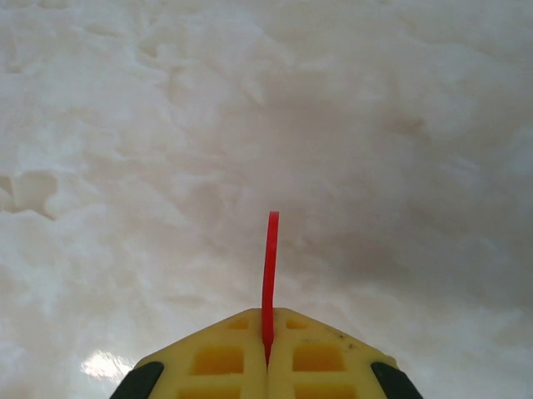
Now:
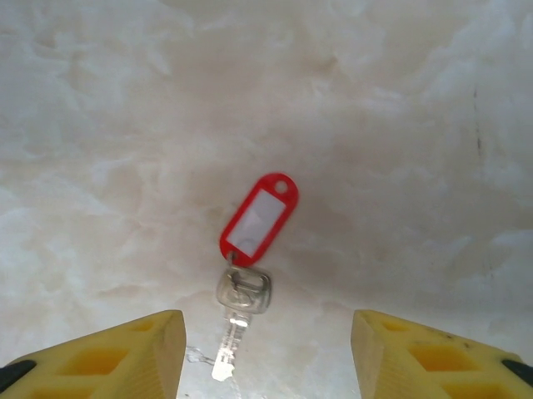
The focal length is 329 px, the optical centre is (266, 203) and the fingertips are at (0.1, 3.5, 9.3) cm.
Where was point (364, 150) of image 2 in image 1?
[436, 212]
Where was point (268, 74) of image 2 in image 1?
[357, 123]
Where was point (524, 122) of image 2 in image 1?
out of view
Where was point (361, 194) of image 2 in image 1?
[427, 253]
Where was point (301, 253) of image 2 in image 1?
[360, 297]
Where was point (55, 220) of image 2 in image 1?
[134, 222]
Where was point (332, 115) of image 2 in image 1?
[411, 173]
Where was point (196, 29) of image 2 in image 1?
[295, 66]
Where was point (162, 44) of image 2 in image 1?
[260, 74]
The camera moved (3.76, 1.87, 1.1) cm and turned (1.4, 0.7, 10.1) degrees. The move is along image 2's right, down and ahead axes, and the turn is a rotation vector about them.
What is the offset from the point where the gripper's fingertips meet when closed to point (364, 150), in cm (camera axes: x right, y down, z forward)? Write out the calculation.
Same point in image 1: (436, 212)
Lens distortion: small
Without the rotation = (436, 212) rotated by (-1.4, -0.7, -10.1) degrees = (431, 191)
Parallax in x = 431 − 364 = 67 px
Pixels from centre = 431 − 266 = 165 px
Depth = (focal length × move right − pixels from centre × move ahead) ÷ parallax = (329 × 3.76 − 165 × 1.1) ÷ 67 = (1237.04 − 181.5) ÷ 67 = 1055.54 ÷ 67 = 15.8 cm
Right of the camera = (x − centre x) × depth ÷ focal length = (364 − 266) × 15.8 ÷ 329 = 4.7 cm
Down from the camera = (y − centre y) × depth ÷ focal length = (150 − 203) × 15.8 ÷ 329 = -2.5 cm
From the fingertips = (right, down, depth) − fingertips = (4.7, -2.5, 15.8) − (0.1, 3.5, 9.3) = (4.6, -6.0, 6.5) cm
Between the fingers? no
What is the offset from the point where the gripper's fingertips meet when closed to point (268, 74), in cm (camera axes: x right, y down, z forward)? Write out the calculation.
Same point in image 1: (357, 123)
Lens distortion: small
Without the rotation = (357, 123) rotated by (-1.4, -0.7, -10.1) degrees = (338, 117)
Parallax in x = 338 − 268 = 70 px
Pixels from centre = 338 − 266 = 72 px
Depth = (focal length × move right − pixels from centre × move ahead) ÷ parallax = (329 × 3.76 − 72 × 1.1) ÷ 70 = (1237.04 − 79.2) ÷ 70 = 1157.84 ÷ 70 = 16.5 cm
Right of the camera = (x − centre x) × depth ÷ focal length = (268 − 266) × 16.5 ÷ 329 = 0.1 cm
Down from the camera = (y − centre y) × depth ÷ focal length = (74 − 203) × 16.5 ÷ 329 = -6.5 cm
From the fingertips = (right, down, depth) − fingertips = (0.1, -6.5, 16.5) − (0.1, 3.5, 9.3) = (0.0, -10.0, 7.2) cm
Between the fingers? no
